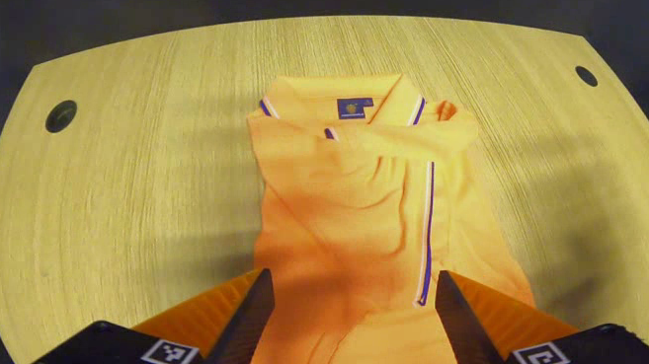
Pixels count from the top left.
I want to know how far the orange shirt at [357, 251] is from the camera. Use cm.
approximately 26.7 centimeters
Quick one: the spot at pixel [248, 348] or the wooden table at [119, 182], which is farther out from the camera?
the wooden table at [119, 182]
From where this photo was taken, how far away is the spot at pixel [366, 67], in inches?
approximately 14.7 inches
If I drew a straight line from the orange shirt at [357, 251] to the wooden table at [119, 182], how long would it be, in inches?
approximately 10.2 inches
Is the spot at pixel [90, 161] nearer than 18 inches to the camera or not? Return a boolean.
true
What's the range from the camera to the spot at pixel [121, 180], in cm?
approximately 29.6 centimeters
